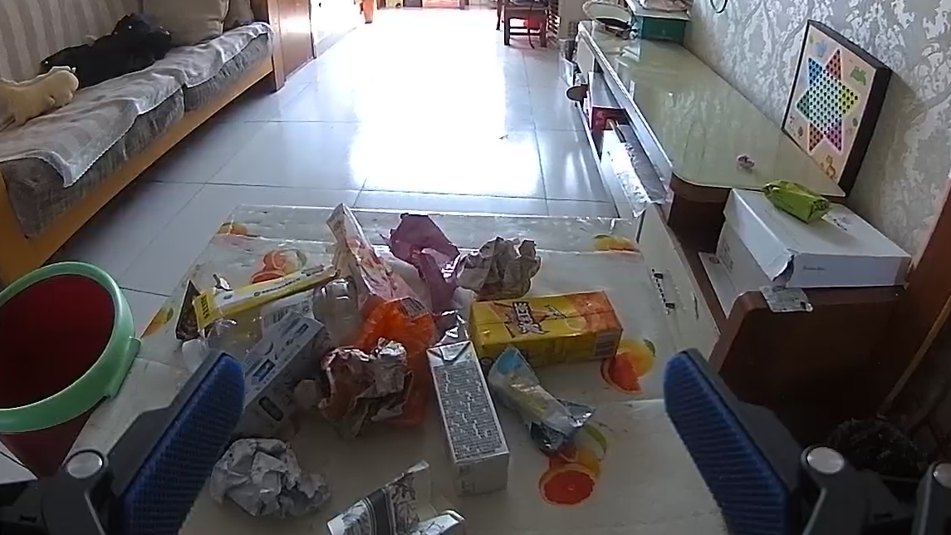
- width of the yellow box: 0.065 m
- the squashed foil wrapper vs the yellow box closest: The squashed foil wrapper
